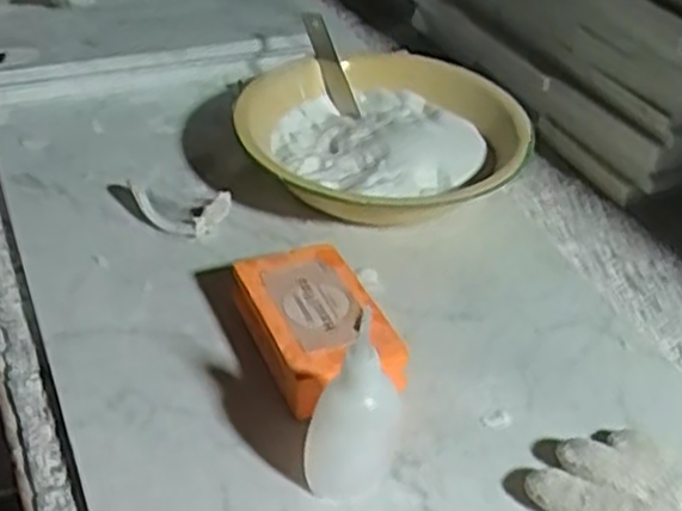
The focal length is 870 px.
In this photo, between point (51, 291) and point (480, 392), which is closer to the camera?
point (480, 392)

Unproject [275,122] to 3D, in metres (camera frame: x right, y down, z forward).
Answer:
(-0.045, -0.091, 0.598)

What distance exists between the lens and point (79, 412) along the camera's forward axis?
41.7 centimetres

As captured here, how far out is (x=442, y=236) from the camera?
1.807 feet

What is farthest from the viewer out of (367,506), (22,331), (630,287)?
(630,287)

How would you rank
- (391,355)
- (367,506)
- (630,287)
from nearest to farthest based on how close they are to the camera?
1. (367,506)
2. (391,355)
3. (630,287)

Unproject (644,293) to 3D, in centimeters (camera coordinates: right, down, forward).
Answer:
(18.5, 2.3, 52.3)

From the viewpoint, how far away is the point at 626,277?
534 millimetres

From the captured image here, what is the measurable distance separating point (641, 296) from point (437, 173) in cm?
14.5

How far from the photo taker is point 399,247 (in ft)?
1.769

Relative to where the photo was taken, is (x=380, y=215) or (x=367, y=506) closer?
(x=367, y=506)

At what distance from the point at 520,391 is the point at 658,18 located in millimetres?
251

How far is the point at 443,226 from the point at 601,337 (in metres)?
0.130

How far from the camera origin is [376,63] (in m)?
0.632

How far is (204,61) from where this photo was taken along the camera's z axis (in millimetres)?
673

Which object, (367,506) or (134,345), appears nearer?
(367,506)

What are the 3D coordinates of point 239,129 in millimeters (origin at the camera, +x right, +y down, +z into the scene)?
(-61, -76, 526)

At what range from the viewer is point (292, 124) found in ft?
1.957

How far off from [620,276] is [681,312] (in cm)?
4.3

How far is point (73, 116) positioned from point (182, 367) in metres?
0.256

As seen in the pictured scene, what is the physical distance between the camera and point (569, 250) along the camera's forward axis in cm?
55.1

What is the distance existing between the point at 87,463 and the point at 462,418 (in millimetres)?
178

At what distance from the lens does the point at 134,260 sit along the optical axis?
507 mm
